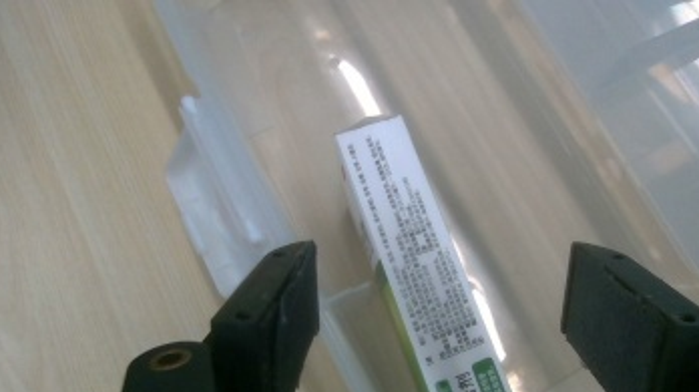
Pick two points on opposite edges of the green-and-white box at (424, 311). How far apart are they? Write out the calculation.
Physical span ≈ 2.8 cm
Endpoints: (398, 322), (473, 293)
Span in pixels = √((473 - 398)² + (322 - 293)²) = 80 px
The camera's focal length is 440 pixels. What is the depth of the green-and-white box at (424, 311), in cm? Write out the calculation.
Distance from the camera = focal length · physical span / span in pixels = 440 · 2.8 / 80 = 15.4 cm
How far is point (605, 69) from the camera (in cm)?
29.0
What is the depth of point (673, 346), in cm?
6.8
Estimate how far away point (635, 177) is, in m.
0.28
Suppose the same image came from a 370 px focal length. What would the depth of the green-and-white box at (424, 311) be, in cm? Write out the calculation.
Distance from the camera = focal length · physical span / span in pixels = 370 · 2.8 / 80 = 12.9 cm
